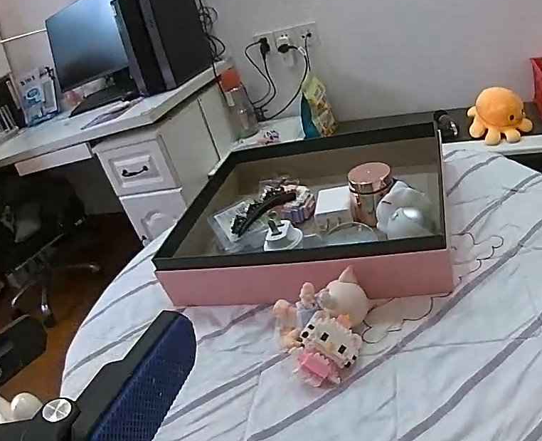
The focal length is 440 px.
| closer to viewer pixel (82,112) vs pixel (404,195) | Pixel (404,195) |
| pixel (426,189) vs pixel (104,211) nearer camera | Pixel (426,189) |
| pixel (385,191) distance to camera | 0.43 m |
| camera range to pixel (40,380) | 1.53 m |
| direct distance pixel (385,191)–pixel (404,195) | 0.04 m |
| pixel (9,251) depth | 1.70 m |
